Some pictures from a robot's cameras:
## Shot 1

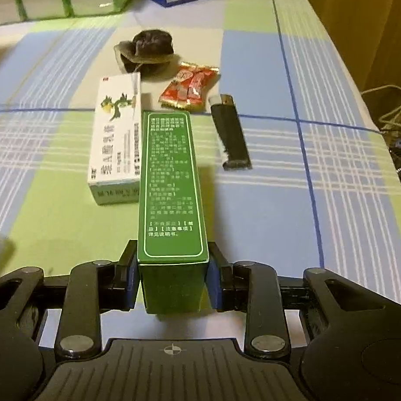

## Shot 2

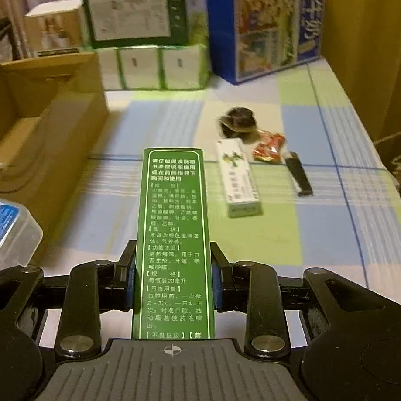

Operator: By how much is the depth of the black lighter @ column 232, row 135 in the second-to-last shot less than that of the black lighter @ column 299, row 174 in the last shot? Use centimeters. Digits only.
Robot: 17
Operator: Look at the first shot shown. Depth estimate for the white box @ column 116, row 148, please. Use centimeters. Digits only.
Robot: 24
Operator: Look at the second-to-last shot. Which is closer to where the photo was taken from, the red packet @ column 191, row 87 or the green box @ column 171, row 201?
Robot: green box
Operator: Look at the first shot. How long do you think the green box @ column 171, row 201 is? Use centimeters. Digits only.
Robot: 11
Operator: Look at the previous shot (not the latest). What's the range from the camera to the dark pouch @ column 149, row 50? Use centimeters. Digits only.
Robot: 32
